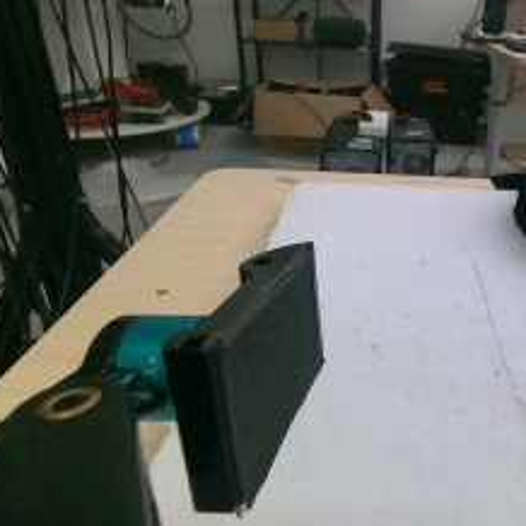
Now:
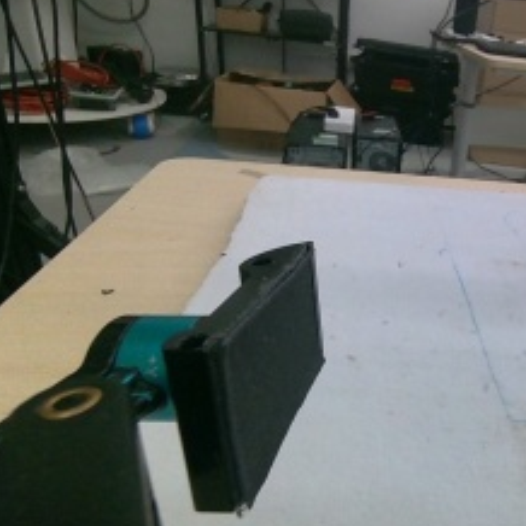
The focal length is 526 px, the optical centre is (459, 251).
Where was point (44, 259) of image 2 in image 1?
[105, 265]
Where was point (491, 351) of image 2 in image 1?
[503, 340]
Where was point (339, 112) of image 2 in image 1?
[372, 116]
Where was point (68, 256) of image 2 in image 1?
[126, 262]
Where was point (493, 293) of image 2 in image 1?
[508, 287]
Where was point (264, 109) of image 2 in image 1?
[301, 116]
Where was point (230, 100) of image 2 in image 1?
[269, 108]
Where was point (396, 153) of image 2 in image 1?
[430, 154]
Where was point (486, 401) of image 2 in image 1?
[496, 385]
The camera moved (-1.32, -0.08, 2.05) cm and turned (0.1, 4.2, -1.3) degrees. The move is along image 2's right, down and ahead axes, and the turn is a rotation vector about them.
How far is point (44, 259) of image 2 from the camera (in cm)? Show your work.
Match in image 1: (105, 265)
Lens distortion: small
Without the rotation = (105, 265) rotated by (-0.1, -4.2, 1.3) degrees = (46, 258)
Parallax in x = 46 − 44 = 2 px, too small to triangulate
Estimated depth ≈ 104.3 cm
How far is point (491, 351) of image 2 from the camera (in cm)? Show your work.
Match in image 1: (503, 340)
Lens distortion: small
Without the rotation = (503, 340) rotated by (-0.1, -4.2, 1.3) degrees = (462, 341)
Parallax in x = 462 − 491 = -29 px
Pixels from centre = 462 − 459 = 3 px
Depth = (focal length × move right − pixels from centre × move ahead) ÷ parallax = (526 × (-1.32) − 3 × 2.05) ÷ (-29) = (-694.32 − 6.15) ÷ (-29) = -700.47 ÷ (-29) = 24.2 cm
